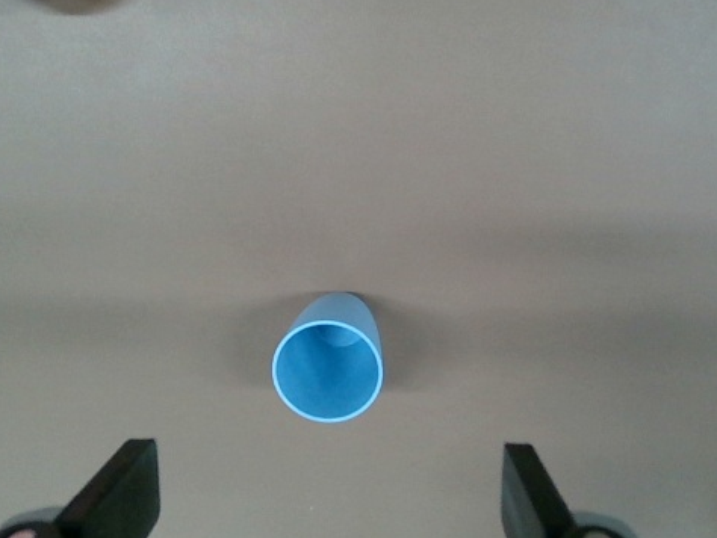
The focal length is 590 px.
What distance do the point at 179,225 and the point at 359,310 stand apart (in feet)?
0.56

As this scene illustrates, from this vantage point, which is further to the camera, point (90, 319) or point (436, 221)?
point (90, 319)

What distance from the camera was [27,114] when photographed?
0.48 m

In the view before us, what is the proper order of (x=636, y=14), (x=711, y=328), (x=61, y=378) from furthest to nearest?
(x=61, y=378) → (x=711, y=328) → (x=636, y=14)

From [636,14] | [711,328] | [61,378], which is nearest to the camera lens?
[636,14]

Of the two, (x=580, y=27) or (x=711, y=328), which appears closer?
(x=580, y=27)

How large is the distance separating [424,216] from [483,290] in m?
0.08

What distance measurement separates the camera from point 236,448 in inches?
22.03

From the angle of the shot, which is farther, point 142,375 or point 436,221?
point 142,375

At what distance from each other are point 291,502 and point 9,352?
29.6 cm

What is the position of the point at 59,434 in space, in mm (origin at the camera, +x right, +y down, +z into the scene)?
(-283, 157, 565)

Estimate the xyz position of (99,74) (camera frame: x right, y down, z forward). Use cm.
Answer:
(-20.9, -15.7, 46.9)

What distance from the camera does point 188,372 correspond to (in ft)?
1.77

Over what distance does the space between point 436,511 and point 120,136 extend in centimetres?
44.5

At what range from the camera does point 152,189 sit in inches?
19.41

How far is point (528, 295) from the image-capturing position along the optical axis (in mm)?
501

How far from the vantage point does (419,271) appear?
501 mm

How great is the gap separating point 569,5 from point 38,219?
18.54 inches

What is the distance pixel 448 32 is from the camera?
44.5cm

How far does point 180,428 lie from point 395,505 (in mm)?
216

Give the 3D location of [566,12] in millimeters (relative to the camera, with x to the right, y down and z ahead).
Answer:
(160, -197, 436)

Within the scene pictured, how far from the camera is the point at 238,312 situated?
52.0 cm

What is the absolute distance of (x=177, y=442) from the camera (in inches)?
22.10
